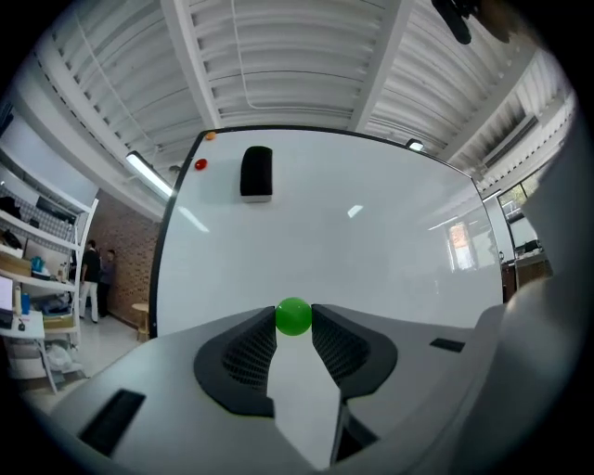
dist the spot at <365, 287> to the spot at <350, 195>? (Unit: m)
0.170
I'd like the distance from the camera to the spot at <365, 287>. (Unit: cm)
20.3
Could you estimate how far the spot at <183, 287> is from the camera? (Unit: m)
0.177
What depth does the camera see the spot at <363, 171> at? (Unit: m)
0.284
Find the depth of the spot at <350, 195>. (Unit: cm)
25.7
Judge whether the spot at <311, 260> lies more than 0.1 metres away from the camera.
Yes.
